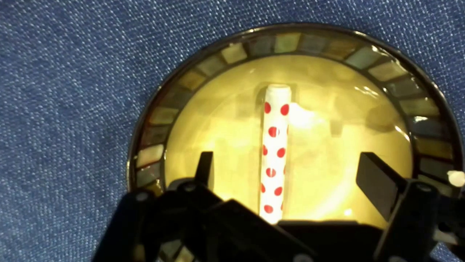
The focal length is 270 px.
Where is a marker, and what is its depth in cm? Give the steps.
Position in the image: (275, 153)
Endpoints: (261, 153), (286, 155)
Span in the image = sqrt((286 - 261)^2 + (155 - 153)^2) = 25 px
Physical span ≈ 1.8 cm
Distance = focal length * physical span / span in the image = 270 * 1.8 / 25 = 19.4 cm
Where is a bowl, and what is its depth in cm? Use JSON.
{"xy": [225, 109], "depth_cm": 18.6}
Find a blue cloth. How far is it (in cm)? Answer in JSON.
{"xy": [66, 91], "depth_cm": 20.5}
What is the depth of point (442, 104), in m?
0.138
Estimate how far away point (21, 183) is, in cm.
23.7
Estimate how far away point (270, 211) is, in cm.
20.7
